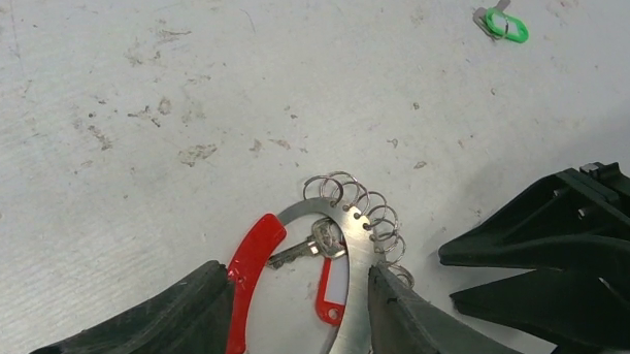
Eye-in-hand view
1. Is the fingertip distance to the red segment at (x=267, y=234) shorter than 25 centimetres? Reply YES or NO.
YES.
